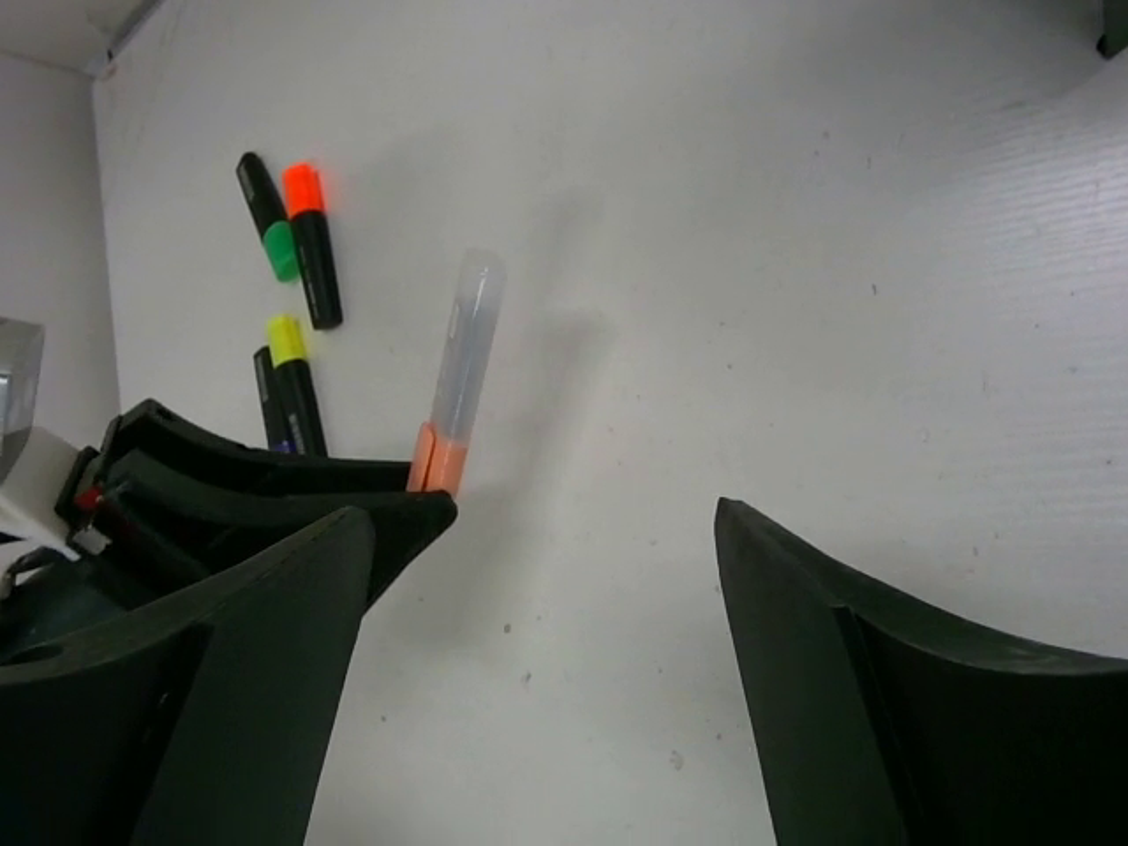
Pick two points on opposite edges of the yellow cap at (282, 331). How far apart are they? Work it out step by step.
Actual size ≈ 3.0 cm
Opposite edges: (279, 316), (289, 359)
Apparent size = √((289 − 279)² + (359 − 316)²) = 44 px
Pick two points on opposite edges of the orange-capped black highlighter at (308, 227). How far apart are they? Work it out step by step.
Actual size ≈ 10.6 cm
Opposite edges: (298, 165), (326, 328)
Apparent size = √((326 − 298)² + (328 − 165)²) = 165 px
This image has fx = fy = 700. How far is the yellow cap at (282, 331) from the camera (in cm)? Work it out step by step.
Distance = focal length × actual size / apparent size = 700 × 3.0 / 44 = 47.7 cm
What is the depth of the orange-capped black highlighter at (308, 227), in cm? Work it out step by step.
Distance = focal length × actual size / apparent size = 700 × 10.6 / 165 = 45.0 cm
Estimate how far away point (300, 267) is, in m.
0.44
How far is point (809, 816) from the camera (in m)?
0.10
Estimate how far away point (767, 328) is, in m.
0.27
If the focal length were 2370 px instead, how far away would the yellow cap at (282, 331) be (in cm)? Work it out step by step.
Distance = focal length × actual size / apparent size = 2370 × 3.0 / 44 = 161.6 cm
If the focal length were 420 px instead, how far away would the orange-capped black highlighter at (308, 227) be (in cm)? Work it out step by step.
Distance = focal length × actual size / apparent size = 420 × 10.6 / 165 = 27.0 cm
